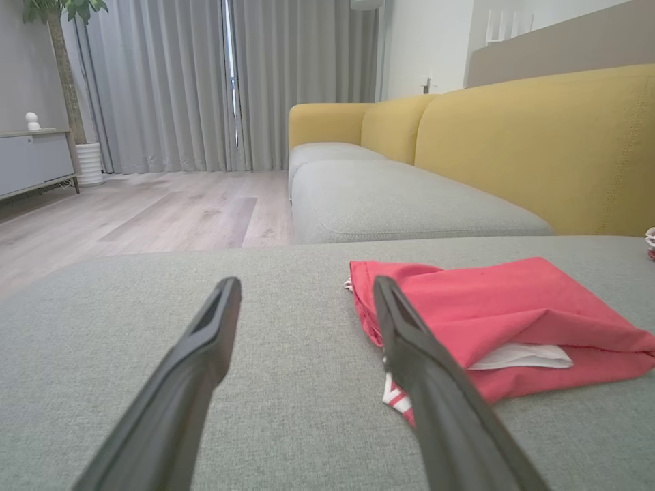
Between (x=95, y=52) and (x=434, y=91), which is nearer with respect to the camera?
(x=434, y=91)

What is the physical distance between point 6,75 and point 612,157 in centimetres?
341.6

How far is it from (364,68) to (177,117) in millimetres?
1987

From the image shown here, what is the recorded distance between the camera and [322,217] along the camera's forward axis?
781 millimetres

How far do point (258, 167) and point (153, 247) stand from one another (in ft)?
7.818

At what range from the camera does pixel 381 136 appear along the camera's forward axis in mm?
2219

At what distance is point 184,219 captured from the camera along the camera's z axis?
1.889m

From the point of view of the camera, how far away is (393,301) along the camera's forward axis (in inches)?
3.59

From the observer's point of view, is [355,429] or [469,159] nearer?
[355,429]

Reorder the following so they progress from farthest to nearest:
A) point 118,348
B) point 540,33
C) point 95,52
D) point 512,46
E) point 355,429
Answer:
point 95,52
point 512,46
point 540,33
point 118,348
point 355,429

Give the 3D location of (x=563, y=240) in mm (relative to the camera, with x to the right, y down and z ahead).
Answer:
(372, -8, 544)

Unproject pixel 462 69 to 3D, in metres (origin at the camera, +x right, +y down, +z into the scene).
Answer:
(0.720, -0.947, 1.855)

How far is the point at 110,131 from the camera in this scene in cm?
335.5

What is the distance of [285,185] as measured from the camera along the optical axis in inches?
112.41

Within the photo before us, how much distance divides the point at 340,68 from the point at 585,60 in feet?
8.968

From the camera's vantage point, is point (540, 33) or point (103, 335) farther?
point (540, 33)

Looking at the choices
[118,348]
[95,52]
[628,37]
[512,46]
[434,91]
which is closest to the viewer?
[118,348]

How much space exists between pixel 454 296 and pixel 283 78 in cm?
363.4

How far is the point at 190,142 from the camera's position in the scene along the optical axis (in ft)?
11.514

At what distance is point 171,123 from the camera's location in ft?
11.240

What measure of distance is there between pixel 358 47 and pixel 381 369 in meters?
3.801

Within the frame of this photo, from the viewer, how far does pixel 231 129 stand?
3.520 metres

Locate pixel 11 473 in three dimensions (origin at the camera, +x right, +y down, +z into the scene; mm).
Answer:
(-181, 131, 164)
